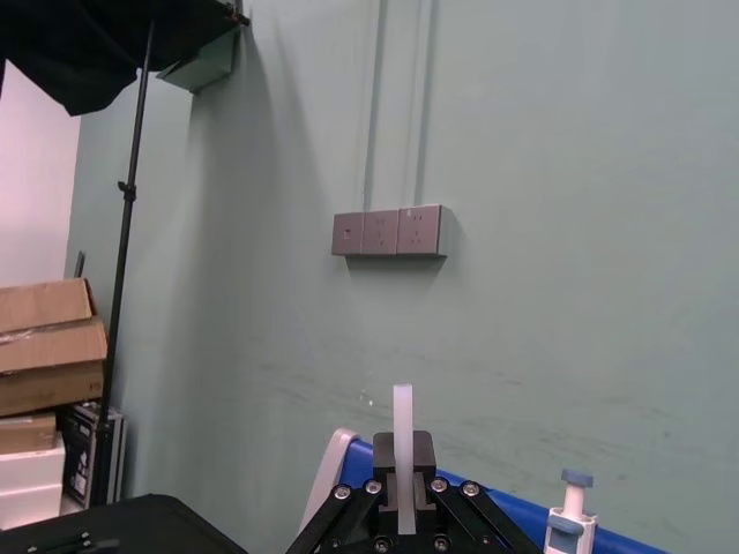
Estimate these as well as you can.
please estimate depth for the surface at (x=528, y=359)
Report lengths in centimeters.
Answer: 69.3 cm.
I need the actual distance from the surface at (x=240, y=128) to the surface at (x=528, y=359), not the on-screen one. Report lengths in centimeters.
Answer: 102.1 cm.
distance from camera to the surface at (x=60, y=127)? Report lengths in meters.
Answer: 2.276 m.
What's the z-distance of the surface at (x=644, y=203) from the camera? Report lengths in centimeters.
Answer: 60.6 cm.
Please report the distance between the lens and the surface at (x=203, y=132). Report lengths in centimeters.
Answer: 143.2 cm.
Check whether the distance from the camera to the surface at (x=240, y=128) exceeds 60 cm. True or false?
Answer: True.
